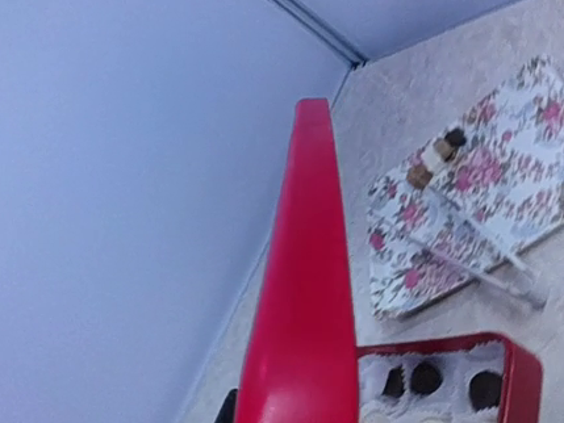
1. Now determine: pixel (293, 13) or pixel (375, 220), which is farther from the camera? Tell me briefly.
Pixel (293, 13) sits farther back.
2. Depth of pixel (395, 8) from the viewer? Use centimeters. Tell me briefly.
Pixel (395, 8) sits about 78.8 centimetres away.
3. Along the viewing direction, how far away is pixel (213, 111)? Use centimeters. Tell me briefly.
Roughly 81.3 centimetres.
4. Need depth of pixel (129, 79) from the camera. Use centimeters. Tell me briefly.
74.4 centimetres, roughly.
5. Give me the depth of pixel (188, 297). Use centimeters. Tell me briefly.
Roughly 78.1 centimetres.
